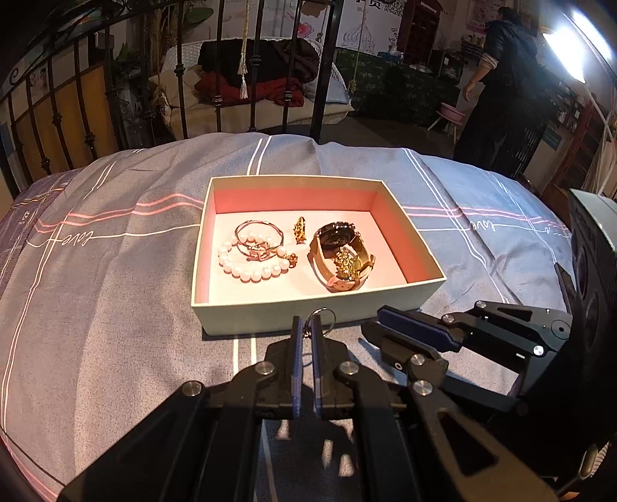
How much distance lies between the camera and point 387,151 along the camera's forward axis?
1.371 feet

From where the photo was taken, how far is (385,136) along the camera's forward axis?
1839 mm

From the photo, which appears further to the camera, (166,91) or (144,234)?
(166,91)

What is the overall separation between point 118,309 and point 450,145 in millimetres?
3067

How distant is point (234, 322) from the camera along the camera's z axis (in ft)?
0.504

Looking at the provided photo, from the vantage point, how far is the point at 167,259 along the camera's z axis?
197mm

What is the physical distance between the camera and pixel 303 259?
23.1 cm

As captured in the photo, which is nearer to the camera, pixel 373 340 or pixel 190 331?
pixel 373 340

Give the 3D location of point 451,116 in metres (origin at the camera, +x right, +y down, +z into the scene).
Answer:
(1.667, -1.684, 1.989)

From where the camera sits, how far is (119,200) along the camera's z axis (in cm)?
24.2

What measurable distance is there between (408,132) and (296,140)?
2303mm

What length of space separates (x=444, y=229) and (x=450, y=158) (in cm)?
219.8

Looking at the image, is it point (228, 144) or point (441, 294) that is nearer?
point (441, 294)

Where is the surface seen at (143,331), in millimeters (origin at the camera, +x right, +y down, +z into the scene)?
(-134, 57, 152)

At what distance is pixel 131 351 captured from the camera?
5.47 inches

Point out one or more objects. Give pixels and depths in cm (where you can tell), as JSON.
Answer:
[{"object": "gold leafy brooch", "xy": [346, 263], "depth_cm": 22.5}, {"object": "dark-faced watch", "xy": [336, 236], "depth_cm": 22.3}, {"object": "open box", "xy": [270, 317], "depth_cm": 15.6}, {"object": "thin rose-gold bangle", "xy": [259, 236]}, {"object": "thin silver ring", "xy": [322, 317]}, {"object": "pearl bracelet", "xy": [250, 267]}]

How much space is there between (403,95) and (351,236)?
105.39 inches

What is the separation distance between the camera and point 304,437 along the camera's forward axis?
12.6 cm
